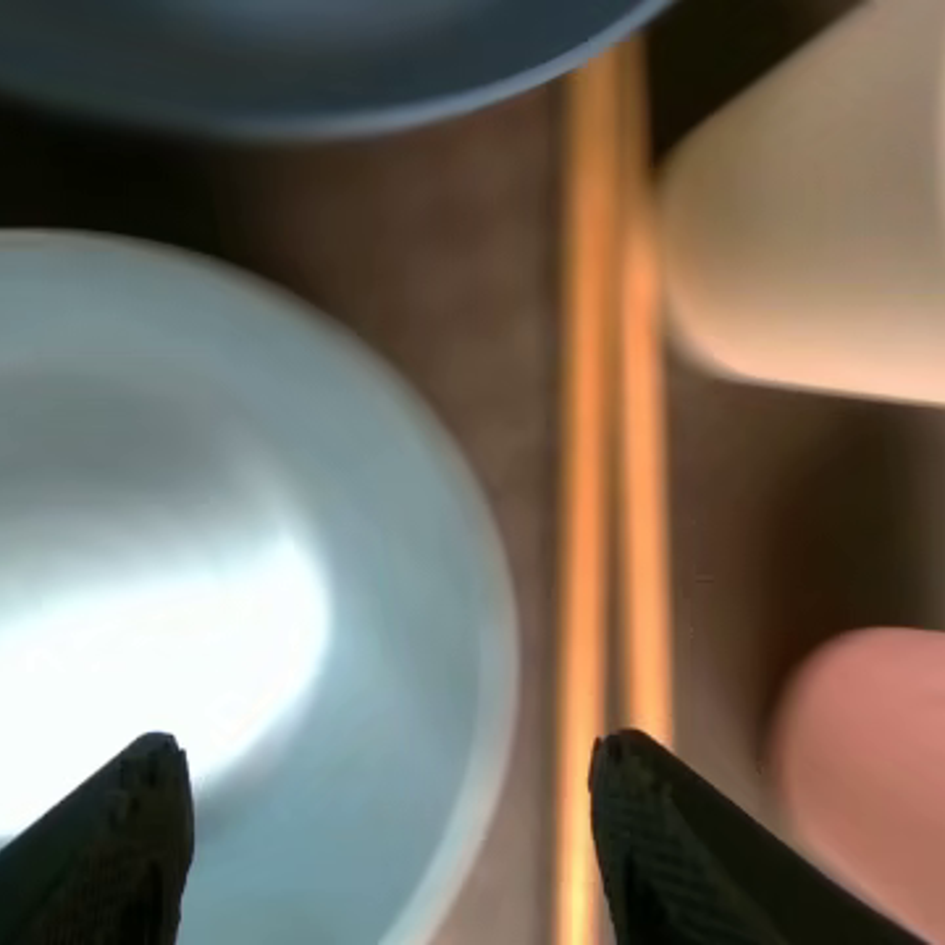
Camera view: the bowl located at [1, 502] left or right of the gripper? Left.
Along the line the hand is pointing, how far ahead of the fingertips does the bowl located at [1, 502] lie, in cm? Approx. 5.7 centimetres.
